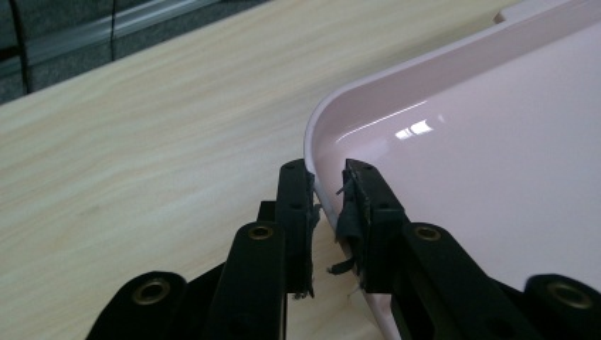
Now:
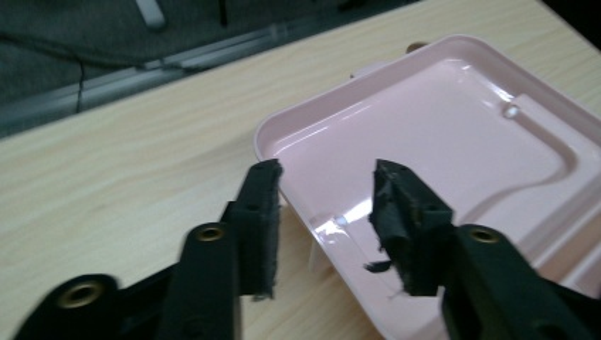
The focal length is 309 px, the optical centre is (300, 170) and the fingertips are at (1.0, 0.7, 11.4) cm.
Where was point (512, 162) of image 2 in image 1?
out of view
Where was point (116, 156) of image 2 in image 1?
[114, 140]
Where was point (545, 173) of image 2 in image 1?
out of view
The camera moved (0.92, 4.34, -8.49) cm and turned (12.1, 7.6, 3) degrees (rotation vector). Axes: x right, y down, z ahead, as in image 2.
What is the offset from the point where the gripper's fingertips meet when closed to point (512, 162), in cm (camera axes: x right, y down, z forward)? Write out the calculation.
In image 1: out of view, so can't triangulate
Depth by eye: about 24.8 cm
Right of the camera: about 17.2 cm
Down from the camera: about -0.7 cm
From the fingertips = (right, down, depth) - fingertips = (17.2, -0.7, 24.8) - (1.0, 0.7, 11.4) = (16.2, -1.4, 13.4) cm
Between the fingers? no
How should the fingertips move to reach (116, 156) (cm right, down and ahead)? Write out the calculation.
In image 1: (114, 140)
Lens distortion: small
Without the rotation = (114, 140) rotated by (-12.1, -7.6, -3) degrees = (52, 218)
Shift in x = 52 - 116 = -64 px
Pixels from centre = 52 - 300 = -248 px
Depth = (focal length * move right - pixels from centre * move ahead) / shift = (309 * 0.92 - (-248) * (-8.49)) / (-64) = (284.28 - 2105.52) / (-64) = -1821.24 / (-64) = 28.5 cm
Right of the camera: about -17.1 cm
Down from the camera: about -1.3 cm
From the fingertips = (right, down, depth) - fingertips = (-17.1, -1.3, 28.5) - (1.0, 0.7, 11.4) = (-18.1, -2.0, 17.1) cm
Between the fingers? no
